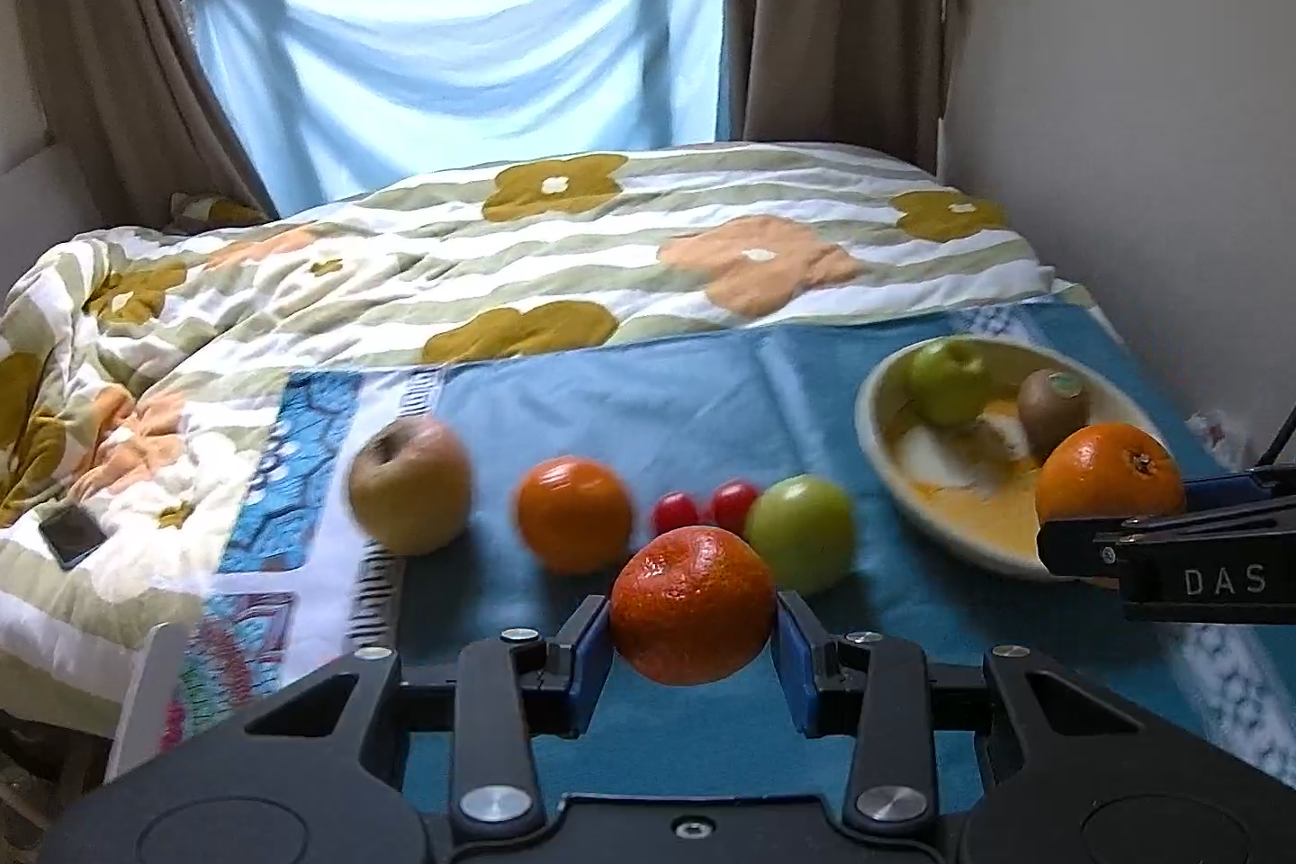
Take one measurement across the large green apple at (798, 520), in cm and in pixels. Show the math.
Physical size ≈ 5.4 cm
Edges: (775, 484), (837, 580)
Size in the image = √((837 - 775)² + (580 - 484)²) = 114 px
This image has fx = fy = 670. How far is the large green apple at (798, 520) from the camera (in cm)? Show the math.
Depth = focal length × physical size / size in the image = 670 × 5.4 / 114 = 31.7 cm
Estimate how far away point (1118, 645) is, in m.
0.29
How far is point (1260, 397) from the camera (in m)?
0.72
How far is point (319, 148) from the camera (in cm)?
138.0
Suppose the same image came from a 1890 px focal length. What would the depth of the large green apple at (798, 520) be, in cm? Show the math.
Depth = focal length × physical size / size in the image = 1890 × 5.4 / 114 = 89.5 cm
